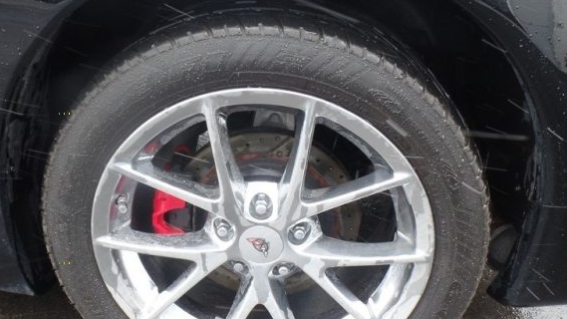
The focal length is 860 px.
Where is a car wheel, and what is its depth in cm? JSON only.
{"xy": [267, 207], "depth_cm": 129.3}
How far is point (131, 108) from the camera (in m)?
1.22
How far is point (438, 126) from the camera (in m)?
1.21
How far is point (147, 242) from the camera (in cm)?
133.4
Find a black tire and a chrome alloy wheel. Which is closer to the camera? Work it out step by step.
Black tire: at (282, 68), depth ≈ 118.8 cm
Chrome alloy wheel: at (259, 237), depth ≈ 131.0 cm
Comparison: 118.8 < 131.0
Closer: black tire
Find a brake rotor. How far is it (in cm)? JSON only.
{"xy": [271, 167], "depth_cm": 138.3}
